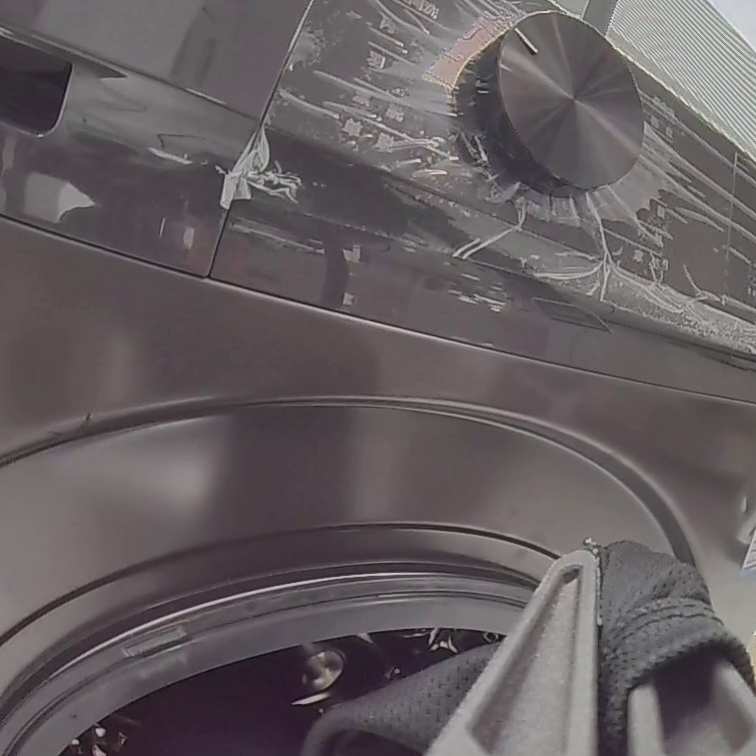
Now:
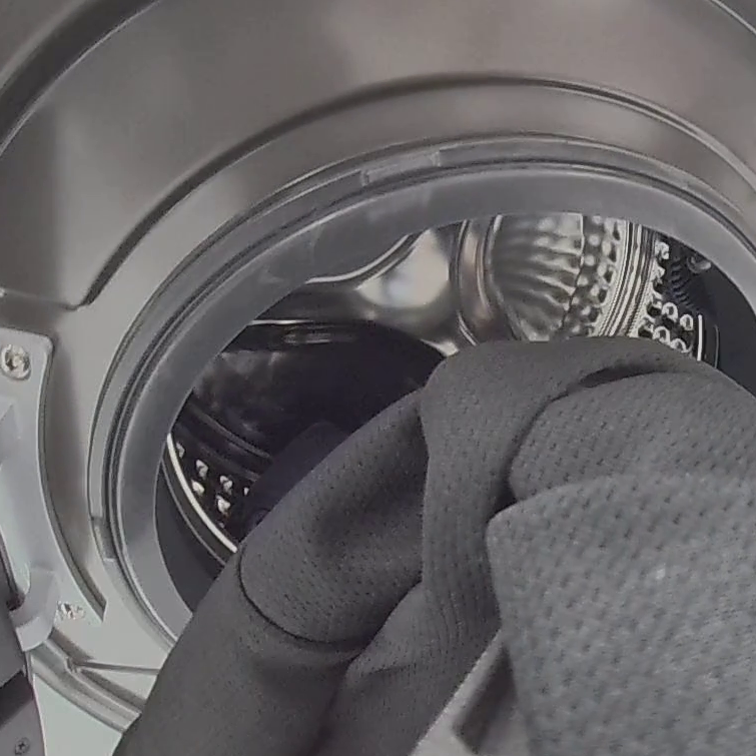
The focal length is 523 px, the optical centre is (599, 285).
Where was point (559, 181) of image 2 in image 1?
[298, 621]
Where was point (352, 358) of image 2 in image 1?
hidden
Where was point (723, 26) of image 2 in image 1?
[447, 442]
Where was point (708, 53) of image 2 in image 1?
[436, 468]
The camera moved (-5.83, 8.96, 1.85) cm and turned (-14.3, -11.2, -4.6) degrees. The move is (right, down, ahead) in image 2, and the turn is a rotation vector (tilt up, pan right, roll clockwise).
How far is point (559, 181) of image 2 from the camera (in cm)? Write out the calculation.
Same point in image 1: (298, 621)
Lens distortion: too large to triangulate
Estimated depth ≈ 15.1 cm
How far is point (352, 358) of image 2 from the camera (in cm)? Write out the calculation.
Same point in image 1: hidden, so can't triangulate
Estimated depth ≈ 44.6 cm
